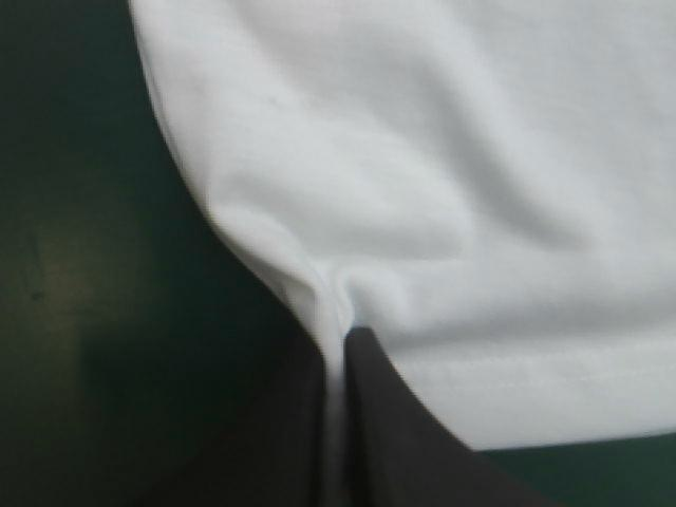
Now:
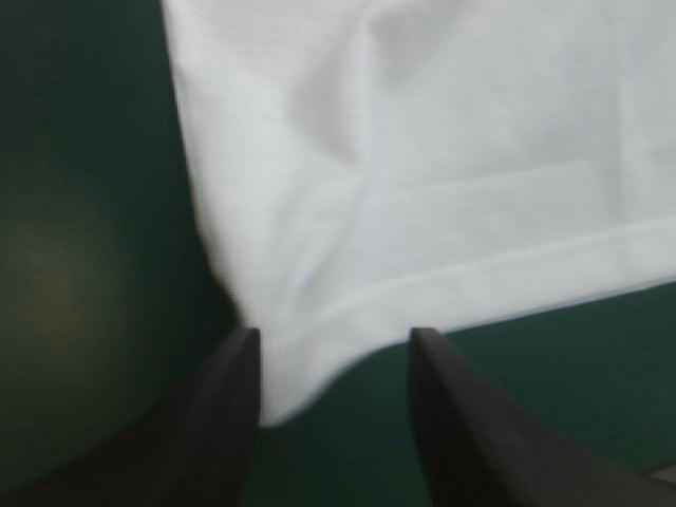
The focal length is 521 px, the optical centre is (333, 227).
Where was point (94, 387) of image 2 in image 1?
out of view
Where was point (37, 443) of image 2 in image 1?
out of view
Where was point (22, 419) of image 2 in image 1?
out of view
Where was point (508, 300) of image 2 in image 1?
out of view
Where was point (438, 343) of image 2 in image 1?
on the gripper
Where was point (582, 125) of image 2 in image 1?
out of view
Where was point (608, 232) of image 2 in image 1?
out of view
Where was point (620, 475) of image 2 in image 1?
on the gripper
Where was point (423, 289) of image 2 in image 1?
out of view
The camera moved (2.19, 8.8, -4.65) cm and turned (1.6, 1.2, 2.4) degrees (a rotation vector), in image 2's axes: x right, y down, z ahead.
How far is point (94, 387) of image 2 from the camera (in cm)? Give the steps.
Same point in image 1: out of view, so can't triangulate
Depth by eye: about 16.8 cm
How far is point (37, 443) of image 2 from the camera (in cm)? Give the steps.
Same point in image 1: out of view, so can't triangulate
Depth by eye: about 16.7 cm
